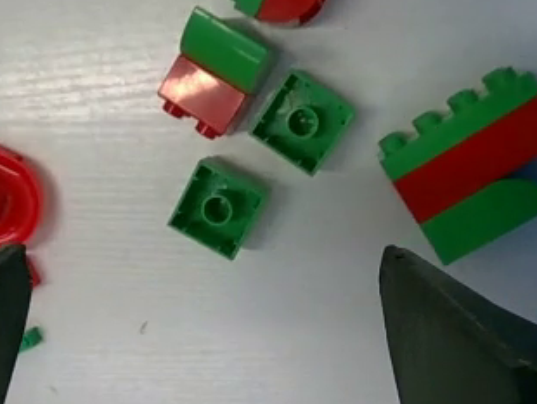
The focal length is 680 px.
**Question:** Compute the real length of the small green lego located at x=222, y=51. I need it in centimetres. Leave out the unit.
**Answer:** 3.5

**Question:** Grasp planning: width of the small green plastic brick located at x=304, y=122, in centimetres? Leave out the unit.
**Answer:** 3.2

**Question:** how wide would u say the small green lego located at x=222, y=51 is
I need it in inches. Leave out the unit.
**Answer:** 0.7

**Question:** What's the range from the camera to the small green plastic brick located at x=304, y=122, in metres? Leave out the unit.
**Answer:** 0.278

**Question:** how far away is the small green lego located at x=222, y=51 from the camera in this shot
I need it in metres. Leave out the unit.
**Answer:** 0.253

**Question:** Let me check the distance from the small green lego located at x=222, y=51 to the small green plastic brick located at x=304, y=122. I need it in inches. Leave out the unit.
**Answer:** 1.9

